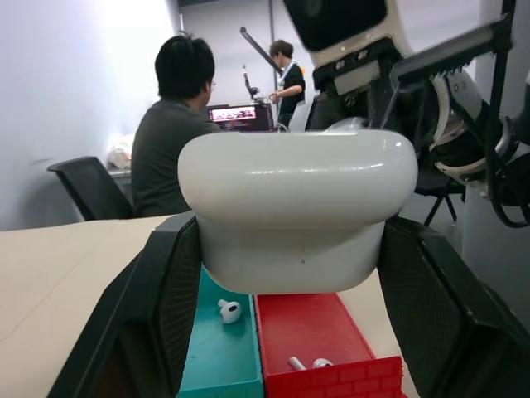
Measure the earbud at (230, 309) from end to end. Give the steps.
Actual size ~ 2.0 cm
Edge pixels: (220, 313), (240, 307)
Size in the image = sqrt((240 - 220)**2 + (313 - 307)**2) = 21 px
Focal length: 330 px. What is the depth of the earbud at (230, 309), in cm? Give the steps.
Depth = focal length * actual size / size in the image = 330 * 2.0 / 21 = 31.4 cm
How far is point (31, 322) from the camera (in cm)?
37.1
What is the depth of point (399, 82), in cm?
13.4
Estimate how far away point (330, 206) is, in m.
0.073
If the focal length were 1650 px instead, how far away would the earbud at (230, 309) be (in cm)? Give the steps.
Depth = focal length * actual size / size in the image = 1650 * 2.0 / 21 = 157.1 cm
